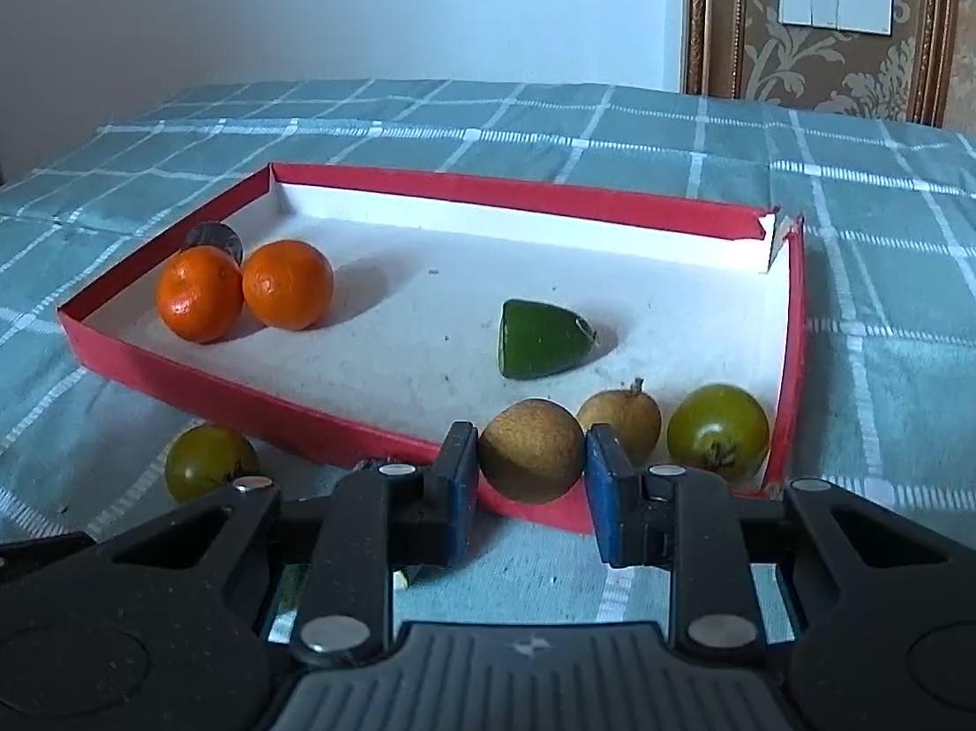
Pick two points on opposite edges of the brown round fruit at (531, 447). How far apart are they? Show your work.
Real size ≈ 2.2 cm
Edges: (531, 399), (531, 503)
Size in pixels = 503 − 399 = 104 px
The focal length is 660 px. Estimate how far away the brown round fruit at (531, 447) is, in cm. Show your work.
Depth = focal length × real size / size in pixels = 660 × 2.2 / 104 = 14.0 cm
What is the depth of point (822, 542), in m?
0.070
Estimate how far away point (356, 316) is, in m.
0.303
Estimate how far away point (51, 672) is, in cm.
4.1
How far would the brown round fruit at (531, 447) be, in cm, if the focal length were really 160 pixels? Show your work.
Depth = focal length × real size / size in pixels = 160 × 2.2 / 104 = 3.4 cm
